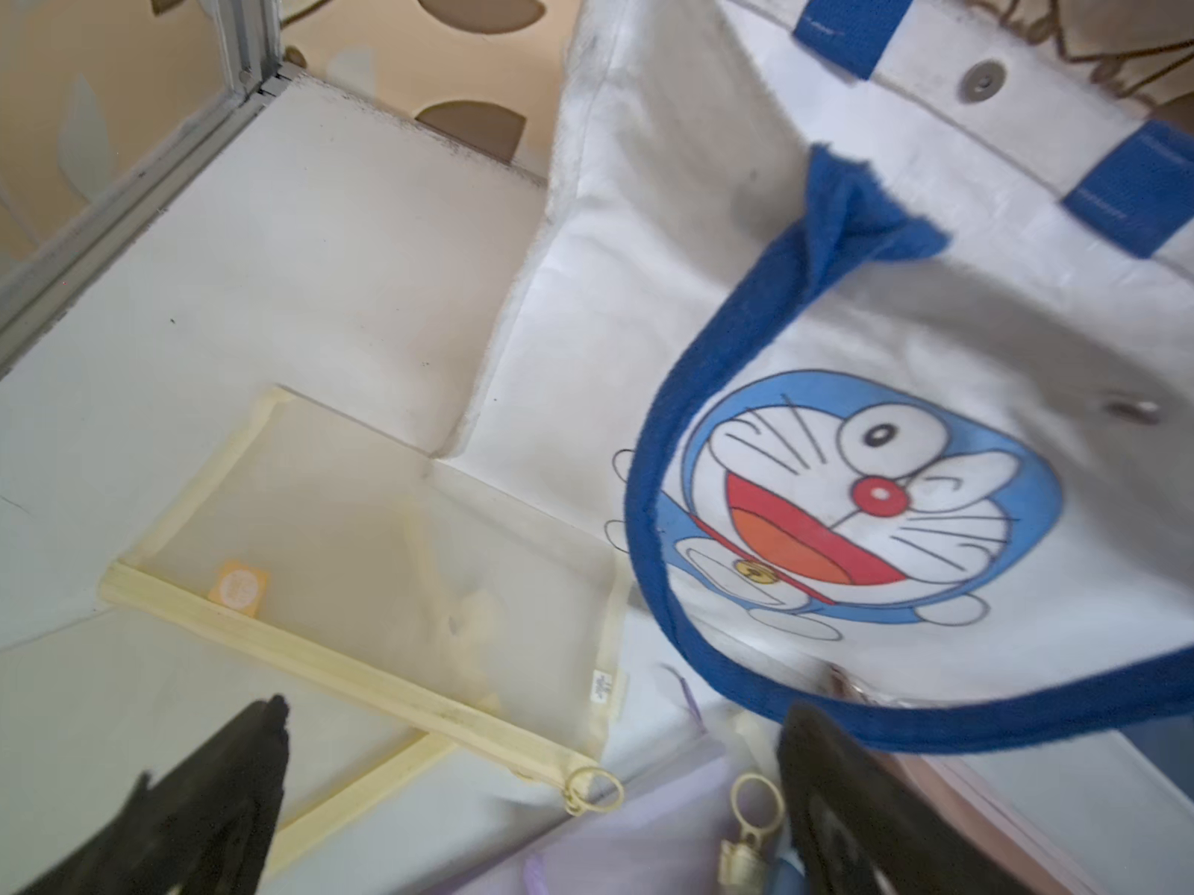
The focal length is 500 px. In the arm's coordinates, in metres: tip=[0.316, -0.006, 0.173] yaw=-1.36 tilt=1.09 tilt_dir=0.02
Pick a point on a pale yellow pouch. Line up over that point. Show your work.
Pale yellow pouch: pixel (362, 559)
Where the gripper would land: (409, 773)
Offset right in the picture: about -0.037 m
Offset up in the picture: about 0.092 m
Picture right, in the arm's axes = (cos(yaw), sin(yaw)) = (cos(-1.36), sin(-1.36)) = (0.209, -0.978)
Picture up, in the arm's axes = (-sin(yaw), cos(yaw)) = (0.978, 0.209)
Move = offset right * picture right + offset up * picture up = -0.037 * (0.209, -0.978) + 0.092 * (0.978, 0.209) = (0.082, 0.055) m
Target = tip + move = (0.316, -0.006) + (0.082, 0.055) = (0.398, 0.049) m
Distance to move = sqrt(0.082^2 + 0.055^2) = 0.099 m
Lined up already (within 0.02 m)? 0.099 >= 0.02, so no
